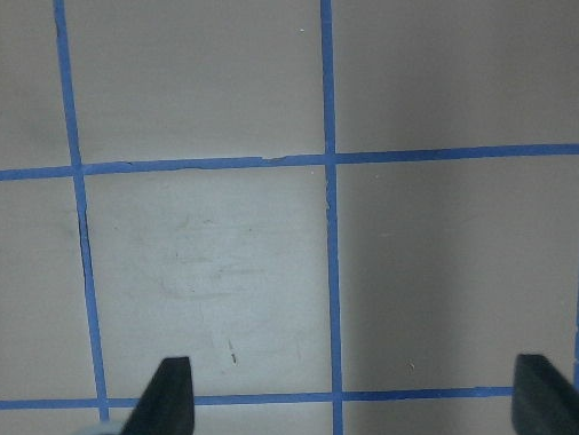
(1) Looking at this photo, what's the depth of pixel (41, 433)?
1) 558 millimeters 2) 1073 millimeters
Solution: 1
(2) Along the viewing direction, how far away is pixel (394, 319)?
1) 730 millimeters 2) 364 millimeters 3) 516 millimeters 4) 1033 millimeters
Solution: 3
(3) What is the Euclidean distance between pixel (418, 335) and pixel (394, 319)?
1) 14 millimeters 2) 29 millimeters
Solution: 2
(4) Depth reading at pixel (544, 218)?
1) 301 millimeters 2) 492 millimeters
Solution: 2
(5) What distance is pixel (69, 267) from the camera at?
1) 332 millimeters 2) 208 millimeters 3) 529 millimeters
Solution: 3
